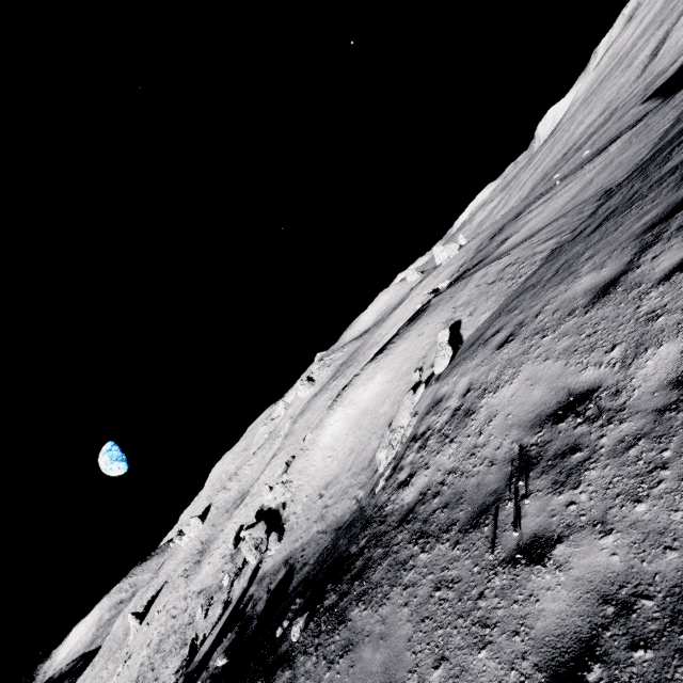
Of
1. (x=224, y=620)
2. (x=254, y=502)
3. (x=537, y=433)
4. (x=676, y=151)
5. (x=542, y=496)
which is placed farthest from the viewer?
(x=254, y=502)

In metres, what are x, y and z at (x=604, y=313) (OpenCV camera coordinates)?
(3.95, -0.42, 5.12)

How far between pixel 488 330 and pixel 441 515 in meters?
5.50

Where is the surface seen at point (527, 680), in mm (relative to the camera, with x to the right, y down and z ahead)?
(1410, 2566, 2586)

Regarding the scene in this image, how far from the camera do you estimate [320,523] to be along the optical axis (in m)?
13.2

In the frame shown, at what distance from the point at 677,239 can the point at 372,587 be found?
7.01 meters

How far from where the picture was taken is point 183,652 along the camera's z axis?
81.8 ft

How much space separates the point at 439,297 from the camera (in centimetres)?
1731

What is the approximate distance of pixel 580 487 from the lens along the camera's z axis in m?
3.47

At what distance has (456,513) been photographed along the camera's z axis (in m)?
5.03

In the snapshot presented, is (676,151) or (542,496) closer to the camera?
(542,496)

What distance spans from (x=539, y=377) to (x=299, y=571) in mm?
10318

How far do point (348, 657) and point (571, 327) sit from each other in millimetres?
5945

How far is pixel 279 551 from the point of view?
50.1ft

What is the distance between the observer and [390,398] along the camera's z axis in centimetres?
1406

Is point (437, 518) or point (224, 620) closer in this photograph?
point (437, 518)

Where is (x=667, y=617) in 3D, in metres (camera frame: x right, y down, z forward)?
(2.06, 1.74, 2.16)

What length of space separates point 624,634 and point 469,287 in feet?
42.2

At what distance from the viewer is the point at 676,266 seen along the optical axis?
4559mm

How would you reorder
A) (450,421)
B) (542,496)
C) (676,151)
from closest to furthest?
1. (542,496)
2. (450,421)
3. (676,151)

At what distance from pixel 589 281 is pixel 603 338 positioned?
2076 mm

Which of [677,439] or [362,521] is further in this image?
[362,521]

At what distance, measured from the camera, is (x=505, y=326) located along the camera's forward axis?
323 inches
